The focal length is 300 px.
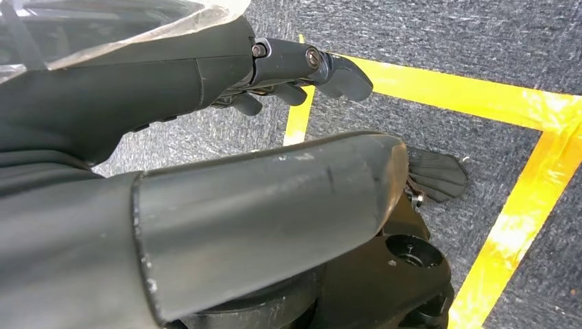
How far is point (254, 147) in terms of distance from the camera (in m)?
0.832

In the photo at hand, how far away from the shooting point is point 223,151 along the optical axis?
89.0 centimetres

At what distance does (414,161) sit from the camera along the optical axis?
24.26 inches
